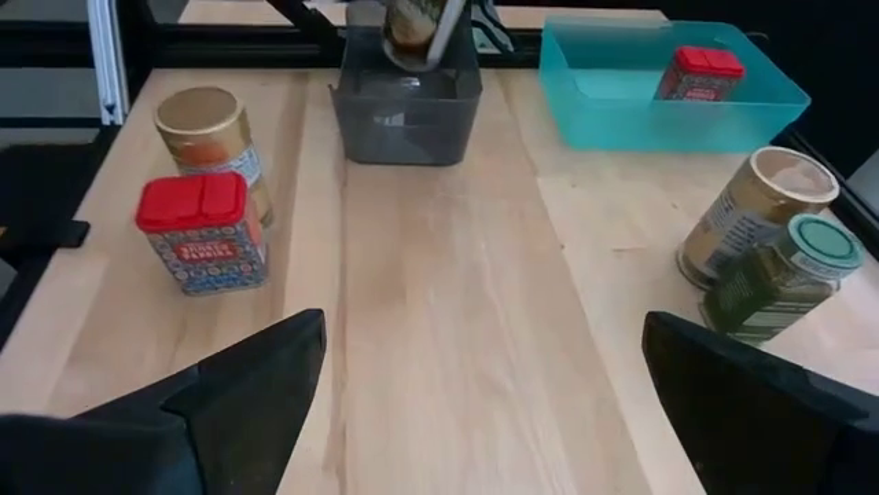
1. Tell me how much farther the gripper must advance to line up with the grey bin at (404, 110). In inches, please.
12.5 inches
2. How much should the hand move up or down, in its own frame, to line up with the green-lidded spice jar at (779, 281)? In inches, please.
2.5 inches down
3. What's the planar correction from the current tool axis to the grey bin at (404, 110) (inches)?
1.7 inches left / 1.3 inches up
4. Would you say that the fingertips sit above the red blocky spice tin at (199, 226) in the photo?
No
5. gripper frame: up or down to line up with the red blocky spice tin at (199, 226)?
Down
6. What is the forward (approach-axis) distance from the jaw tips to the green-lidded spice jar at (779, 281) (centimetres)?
16.7 centimetres
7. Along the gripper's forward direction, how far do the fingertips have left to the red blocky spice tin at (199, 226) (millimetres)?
180 millimetres
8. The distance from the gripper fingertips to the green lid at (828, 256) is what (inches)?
10.8 inches
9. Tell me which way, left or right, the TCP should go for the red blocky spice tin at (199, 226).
Left
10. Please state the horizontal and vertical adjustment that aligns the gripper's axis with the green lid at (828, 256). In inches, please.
8.8 inches right / 1.7 inches down
